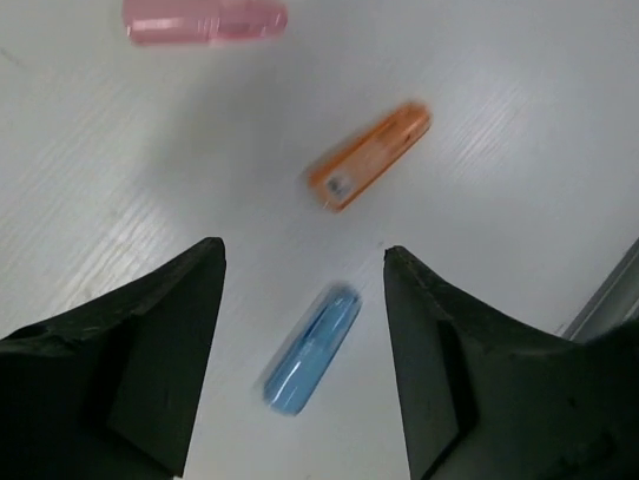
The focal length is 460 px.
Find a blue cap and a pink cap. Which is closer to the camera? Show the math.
Blue cap: at (290, 385), depth ≈ 28.0 cm
Pink cap: at (159, 14), depth ≈ 23.8 cm
Comparison: 23.8 < 28.0
Answer: pink cap
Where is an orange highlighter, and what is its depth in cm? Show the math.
Pixel: (342, 176)
Endpoints: (318, 196), (427, 108)
Size in the image = √((427 - 318)² + (196 - 108)²) = 140 px
True size ≈ 8.6 cm
Distance from the camera = focal length × true size / size in the image = 460 × 8.6 / 140 = 28.3 cm
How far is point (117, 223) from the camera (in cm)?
25.8
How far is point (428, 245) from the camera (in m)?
0.30
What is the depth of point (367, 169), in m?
0.27
